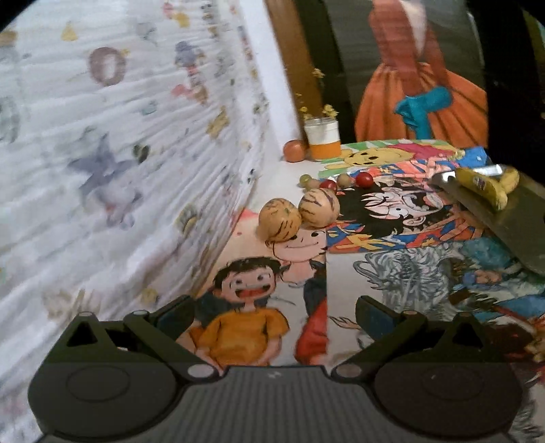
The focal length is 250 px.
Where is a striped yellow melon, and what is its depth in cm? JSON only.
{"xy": [318, 205], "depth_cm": 30.2}
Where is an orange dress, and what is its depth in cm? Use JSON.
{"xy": [462, 123], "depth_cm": 70.2}
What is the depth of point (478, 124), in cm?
68.1
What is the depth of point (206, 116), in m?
0.255
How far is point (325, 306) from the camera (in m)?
0.208
